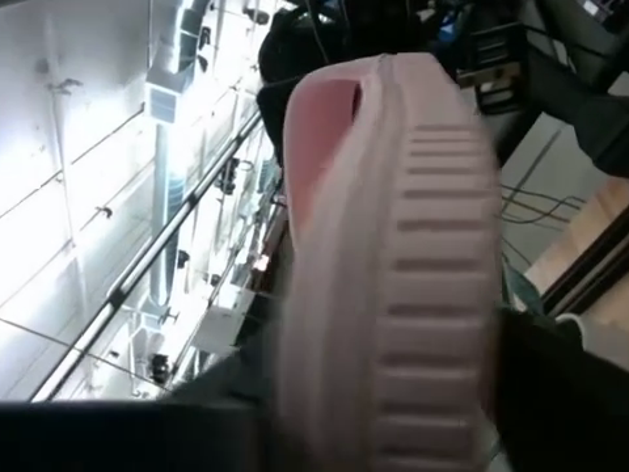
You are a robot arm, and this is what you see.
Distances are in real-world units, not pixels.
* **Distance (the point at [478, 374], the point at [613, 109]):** 52 cm
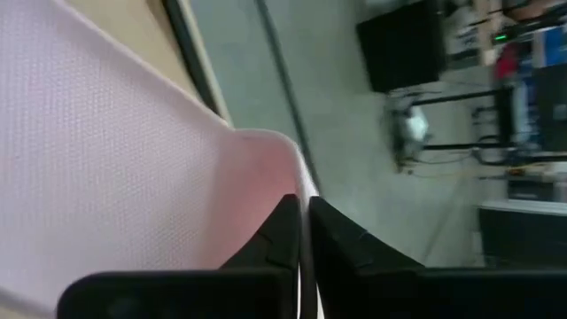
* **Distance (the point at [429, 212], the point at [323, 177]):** 207 cm
